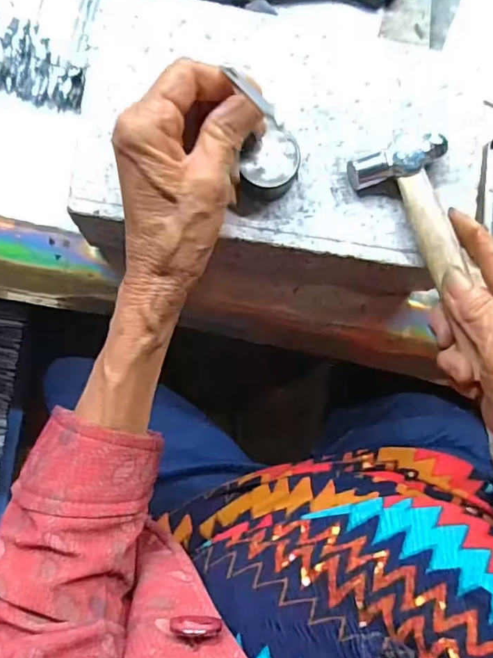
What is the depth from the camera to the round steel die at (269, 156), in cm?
30.6
